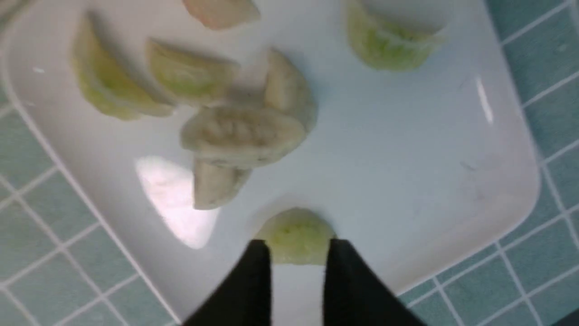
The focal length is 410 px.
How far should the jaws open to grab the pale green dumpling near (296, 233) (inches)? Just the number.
1.4
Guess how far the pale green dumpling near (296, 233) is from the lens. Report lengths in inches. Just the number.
9.8
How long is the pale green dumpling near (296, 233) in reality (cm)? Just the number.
4.8
